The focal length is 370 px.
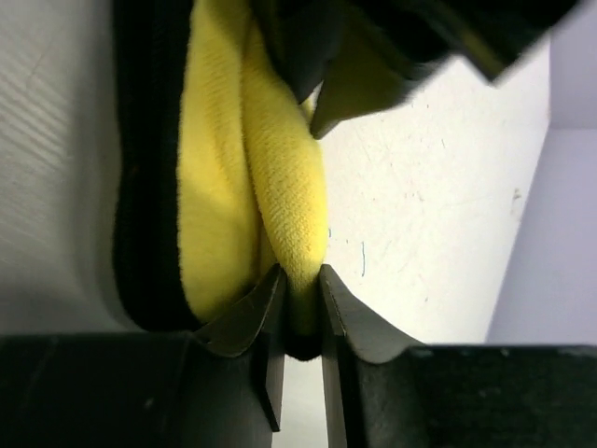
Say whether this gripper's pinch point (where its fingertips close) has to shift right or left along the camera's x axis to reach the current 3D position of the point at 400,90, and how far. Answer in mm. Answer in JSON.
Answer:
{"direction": "right", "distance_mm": 22}

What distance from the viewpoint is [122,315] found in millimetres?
122

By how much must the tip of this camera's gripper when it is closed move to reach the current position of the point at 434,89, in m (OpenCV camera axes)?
(0.101, -0.127, 0.134)

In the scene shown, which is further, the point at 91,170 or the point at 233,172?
the point at 233,172

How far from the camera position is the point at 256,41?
0.406 feet

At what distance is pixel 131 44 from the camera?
0.105 meters

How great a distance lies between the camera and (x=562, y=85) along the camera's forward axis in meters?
0.668

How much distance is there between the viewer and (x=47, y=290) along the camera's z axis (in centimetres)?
10.4

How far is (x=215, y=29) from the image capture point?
0.114 metres

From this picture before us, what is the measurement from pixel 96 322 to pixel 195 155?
0.203 ft

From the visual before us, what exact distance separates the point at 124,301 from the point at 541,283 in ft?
2.295

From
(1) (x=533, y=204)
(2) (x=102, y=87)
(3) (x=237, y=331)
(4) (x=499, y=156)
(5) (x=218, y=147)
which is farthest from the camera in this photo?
(1) (x=533, y=204)

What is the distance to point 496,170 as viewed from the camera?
467 millimetres

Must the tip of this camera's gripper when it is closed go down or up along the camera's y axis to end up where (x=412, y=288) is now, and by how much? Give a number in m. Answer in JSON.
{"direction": "down", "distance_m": 0.033}

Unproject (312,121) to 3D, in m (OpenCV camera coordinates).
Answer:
(0.003, -0.040, 0.136)

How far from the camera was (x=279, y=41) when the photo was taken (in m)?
0.110

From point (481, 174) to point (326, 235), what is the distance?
1.105 feet

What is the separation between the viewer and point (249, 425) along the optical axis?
6.6cm

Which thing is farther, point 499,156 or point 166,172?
point 499,156

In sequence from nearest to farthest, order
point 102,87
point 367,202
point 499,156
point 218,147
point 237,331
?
point 237,331 → point 102,87 → point 218,147 → point 367,202 → point 499,156

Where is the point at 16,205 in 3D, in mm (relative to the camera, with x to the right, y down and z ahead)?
(-76, -6, 95)

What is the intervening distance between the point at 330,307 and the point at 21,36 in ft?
0.342

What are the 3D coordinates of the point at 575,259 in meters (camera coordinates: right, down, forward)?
(0.465, 0.050, 0.626)

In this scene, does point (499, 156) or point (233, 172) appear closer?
point (233, 172)

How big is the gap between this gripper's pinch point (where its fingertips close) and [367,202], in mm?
99

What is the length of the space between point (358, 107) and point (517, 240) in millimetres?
706

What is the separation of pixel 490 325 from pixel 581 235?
24.3 cm
